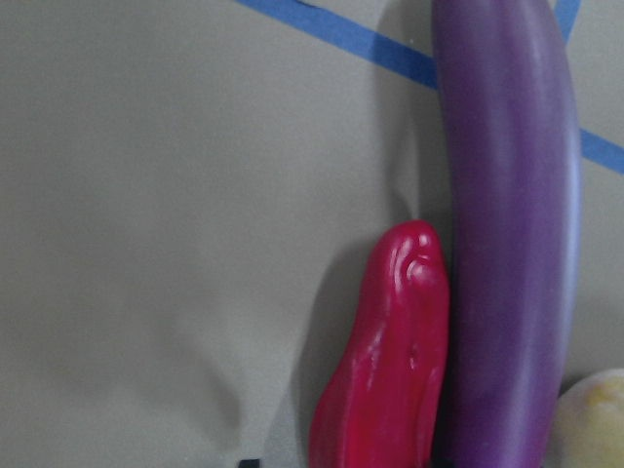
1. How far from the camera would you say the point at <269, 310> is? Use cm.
15.9 centimetres.
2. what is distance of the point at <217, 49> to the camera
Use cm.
14.4 centimetres.
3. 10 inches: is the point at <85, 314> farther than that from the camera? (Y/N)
N.
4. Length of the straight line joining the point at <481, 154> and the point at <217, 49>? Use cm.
8.9 centimetres.
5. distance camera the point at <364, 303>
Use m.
0.149 metres.
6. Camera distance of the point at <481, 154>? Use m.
0.139 metres.
